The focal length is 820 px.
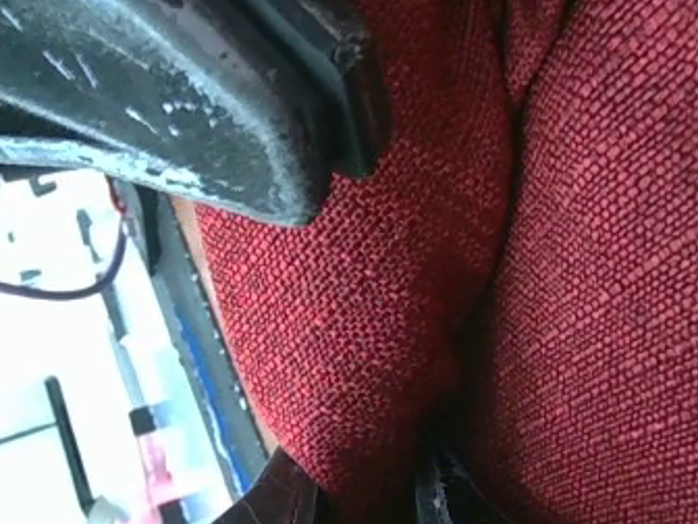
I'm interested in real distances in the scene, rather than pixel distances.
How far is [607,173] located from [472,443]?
5.3 centimetres

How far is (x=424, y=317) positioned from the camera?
0.328 ft

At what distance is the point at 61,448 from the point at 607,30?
2.678 metres

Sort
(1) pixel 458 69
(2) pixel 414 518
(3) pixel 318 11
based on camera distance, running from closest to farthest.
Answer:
(3) pixel 318 11
(1) pixel 458 69
(2) pixel 414 518

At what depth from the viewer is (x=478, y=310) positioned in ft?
0.360

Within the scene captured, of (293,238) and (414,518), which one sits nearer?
(293,238)

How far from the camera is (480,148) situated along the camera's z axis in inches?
3.60

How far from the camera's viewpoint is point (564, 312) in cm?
9.2

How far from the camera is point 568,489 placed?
3.83 inches

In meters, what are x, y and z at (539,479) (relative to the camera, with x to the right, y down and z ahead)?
(0.025, 0.028, 0.103)

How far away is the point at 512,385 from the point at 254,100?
5.8 cm

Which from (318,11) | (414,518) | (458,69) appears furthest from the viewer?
(414,518)

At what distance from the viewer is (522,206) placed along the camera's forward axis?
0.312 ft

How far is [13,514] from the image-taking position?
2450 millimetres

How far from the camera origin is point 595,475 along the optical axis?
0.092 metres

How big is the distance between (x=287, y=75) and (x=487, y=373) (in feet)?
0.195

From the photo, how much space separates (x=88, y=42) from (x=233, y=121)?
0.052 feet

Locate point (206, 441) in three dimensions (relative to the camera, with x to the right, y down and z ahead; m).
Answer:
(-0.080, 0.102, 0.459)

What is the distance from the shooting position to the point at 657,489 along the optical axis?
82mm

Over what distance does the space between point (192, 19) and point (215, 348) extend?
12.05 inches

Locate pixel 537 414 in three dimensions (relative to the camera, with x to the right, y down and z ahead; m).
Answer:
(0.024, 0.019, 0.101)

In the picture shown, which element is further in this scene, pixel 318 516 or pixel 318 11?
pixel 318 516

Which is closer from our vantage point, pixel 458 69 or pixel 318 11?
pixel 318 11
